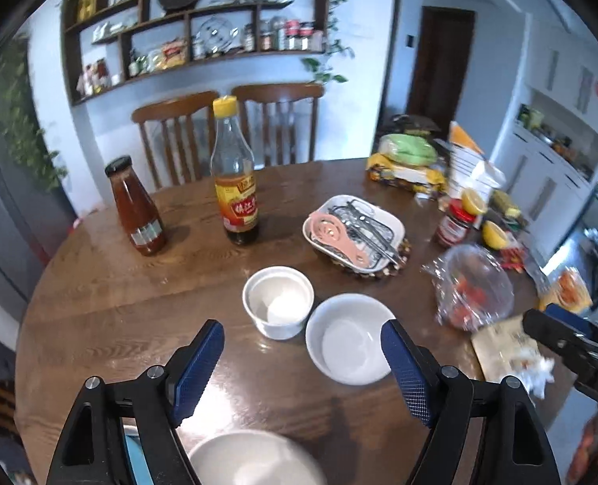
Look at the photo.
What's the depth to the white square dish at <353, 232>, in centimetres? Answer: About 39.2 centimetres.
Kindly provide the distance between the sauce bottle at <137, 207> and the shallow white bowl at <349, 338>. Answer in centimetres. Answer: About 37.8 centimetres.
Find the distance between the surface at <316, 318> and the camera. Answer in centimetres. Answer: About 27.4 centimetres.
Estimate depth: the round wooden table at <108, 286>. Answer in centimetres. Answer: About 33.8 centimetres.
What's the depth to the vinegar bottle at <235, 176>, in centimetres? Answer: About 31.6 centimetres.
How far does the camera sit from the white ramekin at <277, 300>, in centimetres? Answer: About 33.1 centimetres.
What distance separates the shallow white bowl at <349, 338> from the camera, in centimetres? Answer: About 29.8 centimetres.
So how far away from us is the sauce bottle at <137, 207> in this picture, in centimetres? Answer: About 33.1 centimetres.
